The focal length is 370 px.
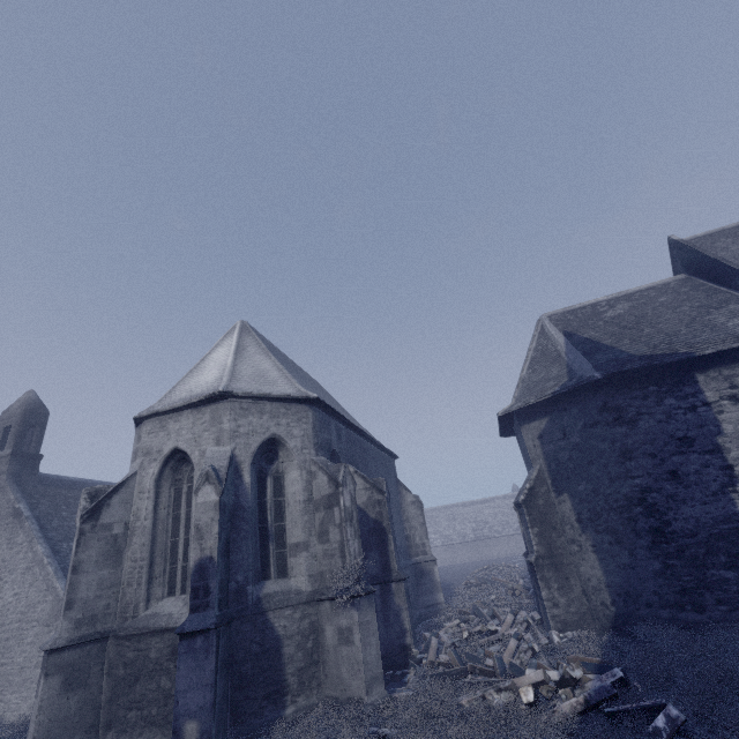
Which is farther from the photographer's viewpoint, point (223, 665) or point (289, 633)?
point (289, 633)

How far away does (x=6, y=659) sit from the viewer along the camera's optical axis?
41.5 ft

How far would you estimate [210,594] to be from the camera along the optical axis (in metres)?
7.36

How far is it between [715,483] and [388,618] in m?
9.91

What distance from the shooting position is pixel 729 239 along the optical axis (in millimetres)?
14898

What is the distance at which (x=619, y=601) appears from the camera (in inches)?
425

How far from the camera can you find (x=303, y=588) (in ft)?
30.0

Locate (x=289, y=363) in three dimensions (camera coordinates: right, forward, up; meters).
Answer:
(-3.52, 16.22, 0.28)

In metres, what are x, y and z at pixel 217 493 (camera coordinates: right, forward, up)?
(-3.37, 8.20, -2.75)

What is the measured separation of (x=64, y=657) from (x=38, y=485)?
14011 millimetres

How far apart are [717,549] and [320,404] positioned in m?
11.5

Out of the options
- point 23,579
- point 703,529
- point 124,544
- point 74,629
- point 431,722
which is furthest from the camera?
point 23,579

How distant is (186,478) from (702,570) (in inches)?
544

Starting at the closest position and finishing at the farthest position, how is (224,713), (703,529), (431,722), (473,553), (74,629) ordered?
(431,722), (224,713), (74,629), (703,529), (473,553)

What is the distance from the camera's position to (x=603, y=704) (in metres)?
6.06

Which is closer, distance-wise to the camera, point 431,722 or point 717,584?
point 431,722

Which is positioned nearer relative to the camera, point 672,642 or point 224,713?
point 224,713

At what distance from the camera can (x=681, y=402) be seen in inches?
438

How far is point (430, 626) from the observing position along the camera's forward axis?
14.2 m

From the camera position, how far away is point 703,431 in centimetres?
1068

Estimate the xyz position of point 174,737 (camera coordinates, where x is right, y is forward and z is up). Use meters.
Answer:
(-3.30, 6.26, -6.23)

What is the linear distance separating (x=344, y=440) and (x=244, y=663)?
7023 millimetres

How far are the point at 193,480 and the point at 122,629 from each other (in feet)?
11.0
